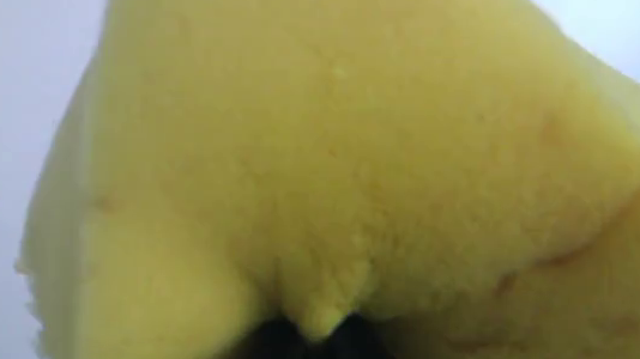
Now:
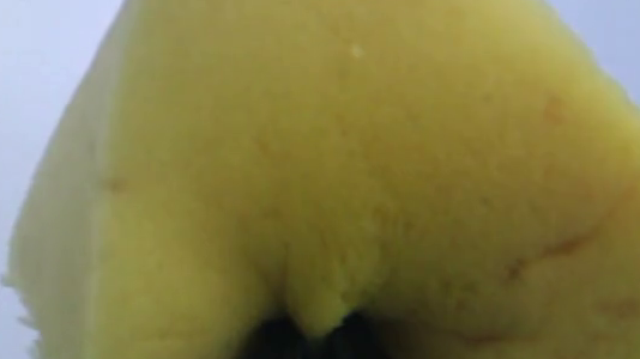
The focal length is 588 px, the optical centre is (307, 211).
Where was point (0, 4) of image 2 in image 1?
out of view
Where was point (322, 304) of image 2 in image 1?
moved
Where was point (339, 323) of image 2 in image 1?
on the gripper
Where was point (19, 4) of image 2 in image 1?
out of view
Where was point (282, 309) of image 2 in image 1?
on the gripper
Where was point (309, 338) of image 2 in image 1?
on the gripper
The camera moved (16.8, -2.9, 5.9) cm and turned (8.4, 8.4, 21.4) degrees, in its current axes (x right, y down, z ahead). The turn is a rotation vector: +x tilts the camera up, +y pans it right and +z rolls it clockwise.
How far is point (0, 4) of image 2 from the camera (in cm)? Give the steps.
Same point in image 1: out of view, so can't triangulate
Depth ≈ 31.4 cm
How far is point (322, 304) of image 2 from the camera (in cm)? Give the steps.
Same point in image 1: it moved, so can't triangulate
Depth ≈ 10.7 cm
